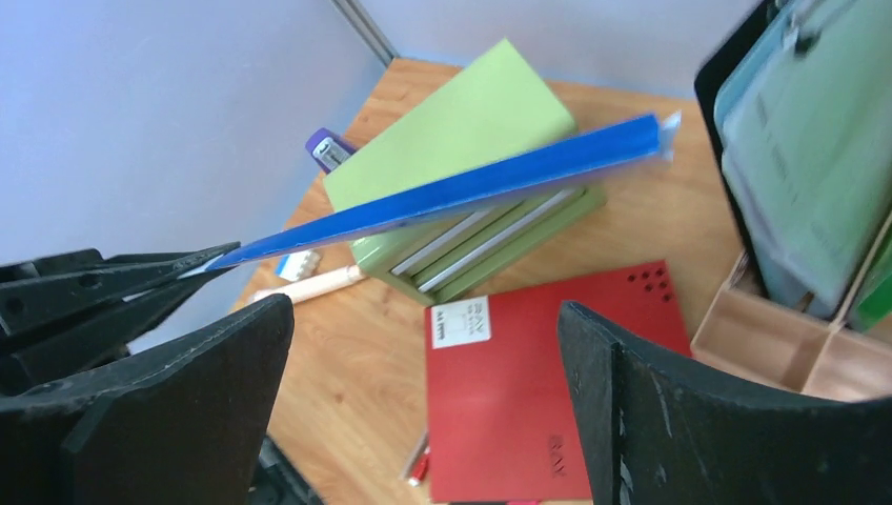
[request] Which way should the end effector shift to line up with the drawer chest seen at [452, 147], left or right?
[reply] right
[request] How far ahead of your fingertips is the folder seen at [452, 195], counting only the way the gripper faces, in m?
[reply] 0.041 meters
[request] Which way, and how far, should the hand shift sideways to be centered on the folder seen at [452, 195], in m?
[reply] right by 0.010 meters
